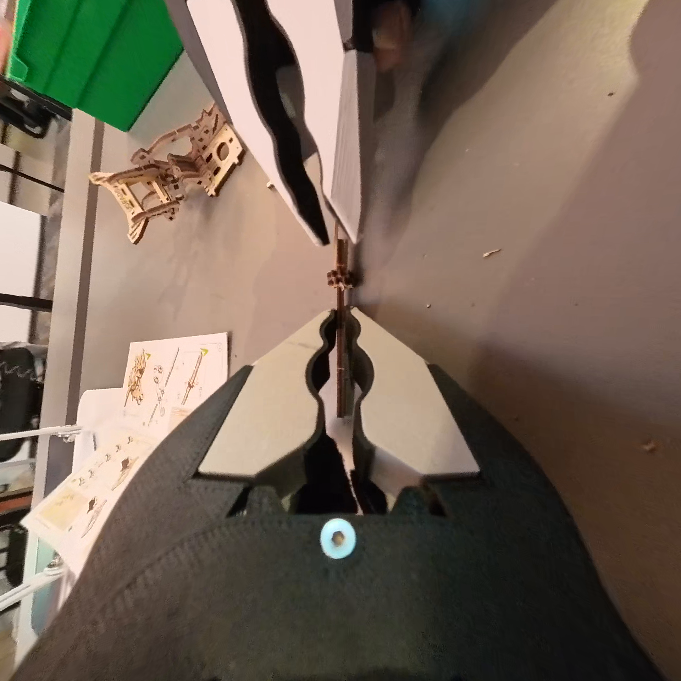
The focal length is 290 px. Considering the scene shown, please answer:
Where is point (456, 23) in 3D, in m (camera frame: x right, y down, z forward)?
(0.055, -0.151, 0.136)

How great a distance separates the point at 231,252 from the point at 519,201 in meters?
0.188

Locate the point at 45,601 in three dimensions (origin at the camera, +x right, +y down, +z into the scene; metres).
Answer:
(-0.385, 0.341, 0.373)

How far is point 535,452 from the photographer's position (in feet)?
0.340

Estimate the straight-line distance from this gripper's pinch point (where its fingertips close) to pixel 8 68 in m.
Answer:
0.459

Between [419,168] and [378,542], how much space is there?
6.04 inches

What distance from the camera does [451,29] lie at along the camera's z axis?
0.451 ft

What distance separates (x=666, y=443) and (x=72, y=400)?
0.560 m

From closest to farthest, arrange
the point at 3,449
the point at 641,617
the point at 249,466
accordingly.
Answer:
the point at 249,466
the point at 641,617
the point at 3,449

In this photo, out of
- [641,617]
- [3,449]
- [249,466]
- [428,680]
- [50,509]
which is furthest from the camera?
[3,449]

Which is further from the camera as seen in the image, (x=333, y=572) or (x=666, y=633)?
(x=666, y=633)

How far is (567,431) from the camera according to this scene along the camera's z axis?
0.099 m

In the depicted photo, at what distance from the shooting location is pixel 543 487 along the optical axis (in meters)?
0.061

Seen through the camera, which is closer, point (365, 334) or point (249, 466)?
point (249, 466)

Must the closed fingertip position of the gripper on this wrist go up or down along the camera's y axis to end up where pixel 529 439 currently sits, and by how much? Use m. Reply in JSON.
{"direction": "down", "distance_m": 0.052}

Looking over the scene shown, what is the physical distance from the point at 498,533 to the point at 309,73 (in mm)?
142

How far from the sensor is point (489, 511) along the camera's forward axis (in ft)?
0.186

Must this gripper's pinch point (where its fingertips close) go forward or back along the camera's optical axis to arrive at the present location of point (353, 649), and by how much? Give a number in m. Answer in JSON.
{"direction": "back", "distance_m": 0.113}

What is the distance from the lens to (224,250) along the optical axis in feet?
0.740

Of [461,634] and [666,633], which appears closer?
[461,634]

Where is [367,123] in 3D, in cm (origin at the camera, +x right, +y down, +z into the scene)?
(1.0, -8.1, 10.7)

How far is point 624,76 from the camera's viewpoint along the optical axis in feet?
0.328

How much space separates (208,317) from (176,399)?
7.4 cm

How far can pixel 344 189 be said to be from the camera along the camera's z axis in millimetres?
118

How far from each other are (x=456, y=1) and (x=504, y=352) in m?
0.169

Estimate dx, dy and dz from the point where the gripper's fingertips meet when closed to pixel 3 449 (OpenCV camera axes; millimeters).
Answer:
(-1564, 520, 1174)

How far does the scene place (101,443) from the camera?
0.311 meters
